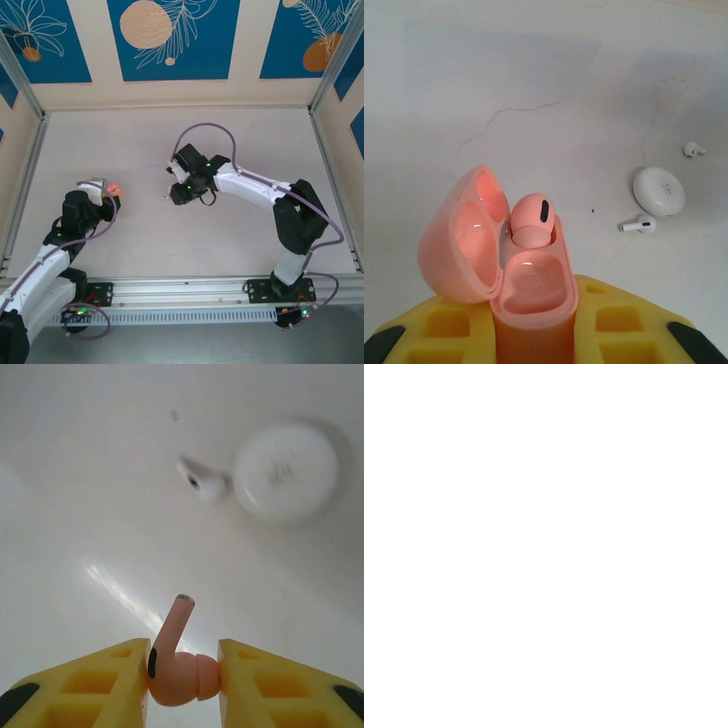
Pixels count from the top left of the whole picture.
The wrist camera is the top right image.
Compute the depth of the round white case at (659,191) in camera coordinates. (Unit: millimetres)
263
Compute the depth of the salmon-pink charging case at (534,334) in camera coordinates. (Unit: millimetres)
64
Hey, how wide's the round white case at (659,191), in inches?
2.0
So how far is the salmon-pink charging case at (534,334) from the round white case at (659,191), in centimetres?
23.0
